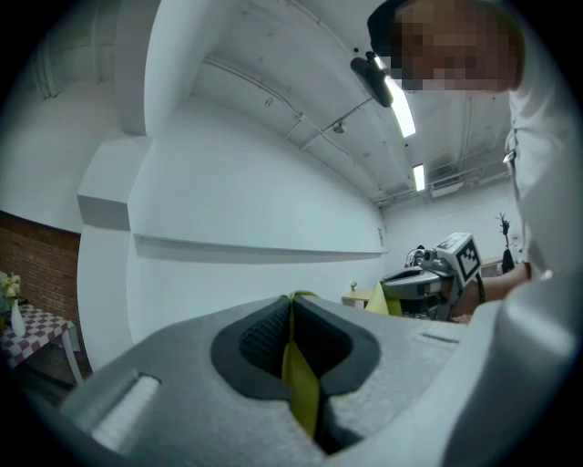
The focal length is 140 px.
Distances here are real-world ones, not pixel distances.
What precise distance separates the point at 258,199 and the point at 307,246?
740 mm

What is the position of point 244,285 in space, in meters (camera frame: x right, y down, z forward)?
(-0.422, 0.489, 1.149)

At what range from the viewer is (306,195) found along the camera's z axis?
1.726 meters

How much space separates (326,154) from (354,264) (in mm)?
2031

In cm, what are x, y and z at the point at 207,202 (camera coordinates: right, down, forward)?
(-65.1, -22.0, 95.3)

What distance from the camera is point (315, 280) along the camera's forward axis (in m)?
1.707

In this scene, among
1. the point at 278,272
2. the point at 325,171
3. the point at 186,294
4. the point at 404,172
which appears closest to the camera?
the point at 186,294

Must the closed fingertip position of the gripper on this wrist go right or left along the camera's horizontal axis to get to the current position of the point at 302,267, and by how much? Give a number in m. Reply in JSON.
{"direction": "right", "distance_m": 0.127}

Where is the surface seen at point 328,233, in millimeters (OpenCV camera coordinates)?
(507, 22, 1859)

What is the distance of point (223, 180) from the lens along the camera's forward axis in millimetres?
1071

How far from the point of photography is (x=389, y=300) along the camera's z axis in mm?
182

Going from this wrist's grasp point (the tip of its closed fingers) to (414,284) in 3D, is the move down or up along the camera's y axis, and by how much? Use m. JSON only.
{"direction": "down", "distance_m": 0.024}

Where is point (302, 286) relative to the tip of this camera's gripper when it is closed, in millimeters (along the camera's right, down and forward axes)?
(125, 604, 1449)

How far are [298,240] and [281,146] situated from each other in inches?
49.03

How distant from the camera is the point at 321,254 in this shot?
6.177 feet

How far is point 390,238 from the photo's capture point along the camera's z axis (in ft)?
12.529

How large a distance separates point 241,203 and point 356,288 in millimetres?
2397

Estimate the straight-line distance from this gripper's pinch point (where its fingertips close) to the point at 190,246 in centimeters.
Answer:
116.0

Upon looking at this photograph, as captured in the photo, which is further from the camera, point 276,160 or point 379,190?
point 379,190

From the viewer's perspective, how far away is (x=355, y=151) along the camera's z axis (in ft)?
7.198

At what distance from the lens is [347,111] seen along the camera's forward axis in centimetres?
146.1

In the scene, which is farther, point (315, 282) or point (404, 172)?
point (404, 172)

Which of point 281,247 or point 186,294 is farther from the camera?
point 281,247

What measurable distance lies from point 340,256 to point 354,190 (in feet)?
5.542

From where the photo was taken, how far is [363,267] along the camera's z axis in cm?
264.9

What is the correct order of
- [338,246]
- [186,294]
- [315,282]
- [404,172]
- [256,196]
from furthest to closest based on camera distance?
[404,172], [338,246], [315,282], [256,196], [186,294]

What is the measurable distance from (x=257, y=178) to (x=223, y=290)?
42.74 inches
